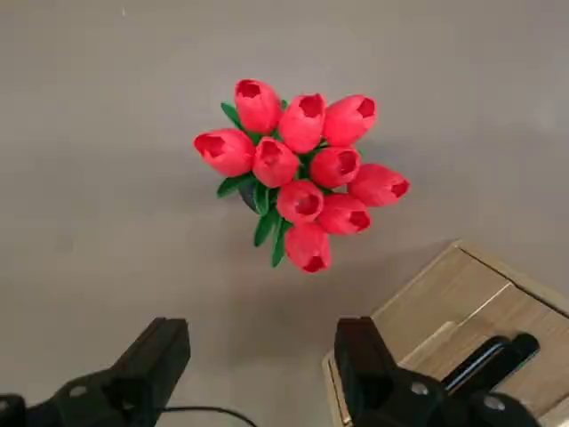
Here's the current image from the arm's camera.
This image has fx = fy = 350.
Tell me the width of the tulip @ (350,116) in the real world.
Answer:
Around 41 mm.
